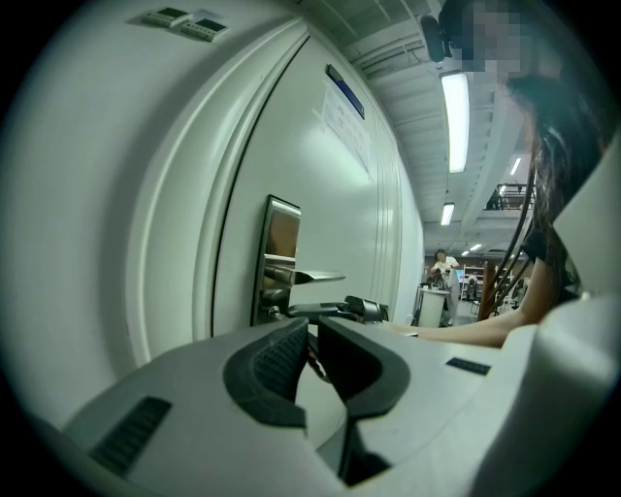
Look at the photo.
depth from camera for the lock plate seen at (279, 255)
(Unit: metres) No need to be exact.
~0.25 m
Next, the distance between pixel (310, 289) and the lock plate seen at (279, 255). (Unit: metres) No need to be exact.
~0.12 m
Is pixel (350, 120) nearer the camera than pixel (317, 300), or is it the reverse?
Pixel (317, 300)
